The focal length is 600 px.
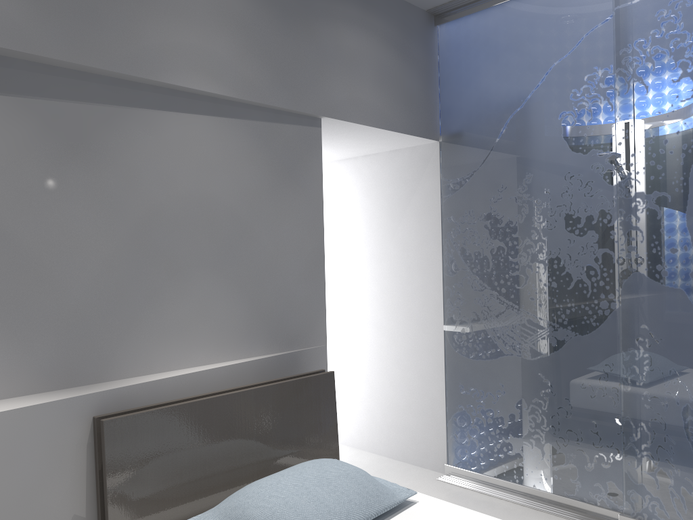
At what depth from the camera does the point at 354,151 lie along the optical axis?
386 centimetres

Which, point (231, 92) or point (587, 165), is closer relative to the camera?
point (231, 92)

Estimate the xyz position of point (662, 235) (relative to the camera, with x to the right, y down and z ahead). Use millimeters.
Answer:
(1416, -111, 2687)

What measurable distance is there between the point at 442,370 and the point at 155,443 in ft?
6.54

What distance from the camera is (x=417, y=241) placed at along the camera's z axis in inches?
147

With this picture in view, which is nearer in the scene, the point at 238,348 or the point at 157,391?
the point at 157,391

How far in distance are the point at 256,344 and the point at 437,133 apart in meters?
1.75

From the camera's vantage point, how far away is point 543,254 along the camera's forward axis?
312 cm

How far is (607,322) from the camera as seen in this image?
2.89 m

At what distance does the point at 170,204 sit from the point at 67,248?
429 mm

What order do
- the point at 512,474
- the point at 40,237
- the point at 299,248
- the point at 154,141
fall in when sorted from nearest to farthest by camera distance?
the point at 40,237, the point at 154,141, the point at 299,248, the point at 512,474

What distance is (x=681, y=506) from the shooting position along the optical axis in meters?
2.66

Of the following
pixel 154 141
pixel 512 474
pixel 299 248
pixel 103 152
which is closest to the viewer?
pixel 103 152

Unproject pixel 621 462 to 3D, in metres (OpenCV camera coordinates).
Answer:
(1.31, 0.96, 2.86)

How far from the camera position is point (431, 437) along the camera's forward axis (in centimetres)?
368

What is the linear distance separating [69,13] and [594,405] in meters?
2.80

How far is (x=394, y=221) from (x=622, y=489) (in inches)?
76.8

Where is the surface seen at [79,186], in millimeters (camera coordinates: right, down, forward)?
(-930, -256, 2091)

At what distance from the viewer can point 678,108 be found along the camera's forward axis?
2.63m

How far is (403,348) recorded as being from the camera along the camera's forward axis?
150 inches

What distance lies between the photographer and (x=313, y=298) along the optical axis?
286 cm

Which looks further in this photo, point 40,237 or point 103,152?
point 103,152

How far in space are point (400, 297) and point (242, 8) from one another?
2.00 m
